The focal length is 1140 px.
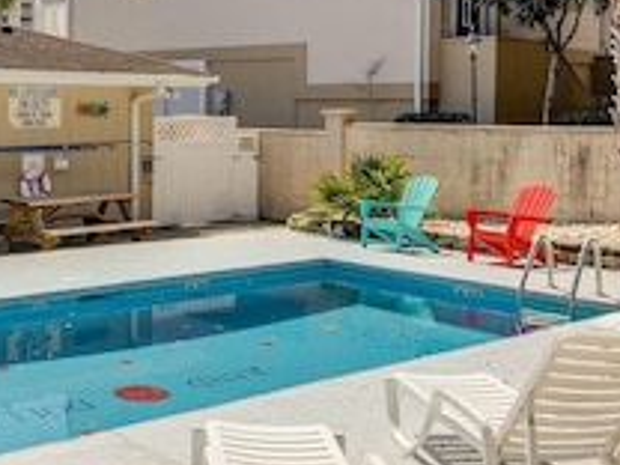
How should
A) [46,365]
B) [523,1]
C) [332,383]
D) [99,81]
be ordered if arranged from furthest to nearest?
1. [523,1]
2. [99,81]
3. [46,365]
4. [332,383]

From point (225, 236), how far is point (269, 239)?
2.58ft

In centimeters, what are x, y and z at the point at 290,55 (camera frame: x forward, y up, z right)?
(2678, 410, -51)

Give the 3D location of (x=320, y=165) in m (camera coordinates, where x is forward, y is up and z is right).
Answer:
(20.01, 1.15, 0.13)

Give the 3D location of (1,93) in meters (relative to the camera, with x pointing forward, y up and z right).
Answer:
(16.58, 2.09, -4.60)

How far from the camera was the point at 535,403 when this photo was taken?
5668 mm

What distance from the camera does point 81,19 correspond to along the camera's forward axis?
1225 inches

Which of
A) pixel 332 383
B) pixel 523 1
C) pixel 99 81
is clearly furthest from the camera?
pixel 523 1

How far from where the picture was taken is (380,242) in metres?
17.3

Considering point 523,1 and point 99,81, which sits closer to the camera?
point 99,81

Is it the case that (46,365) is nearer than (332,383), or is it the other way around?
(332,383)

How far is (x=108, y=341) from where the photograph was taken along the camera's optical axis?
11.5 metres

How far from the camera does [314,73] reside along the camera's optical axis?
26.4 metres

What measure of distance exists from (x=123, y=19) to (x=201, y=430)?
25.5m

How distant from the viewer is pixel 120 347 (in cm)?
1126

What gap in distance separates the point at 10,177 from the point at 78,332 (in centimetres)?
577

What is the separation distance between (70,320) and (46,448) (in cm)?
583

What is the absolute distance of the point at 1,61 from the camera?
16359 millimetres

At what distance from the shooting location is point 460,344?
1192 cm

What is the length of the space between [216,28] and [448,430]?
21.9 meters

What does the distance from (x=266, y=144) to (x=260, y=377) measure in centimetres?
1089

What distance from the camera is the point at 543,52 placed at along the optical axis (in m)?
27.0

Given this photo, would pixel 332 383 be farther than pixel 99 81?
No
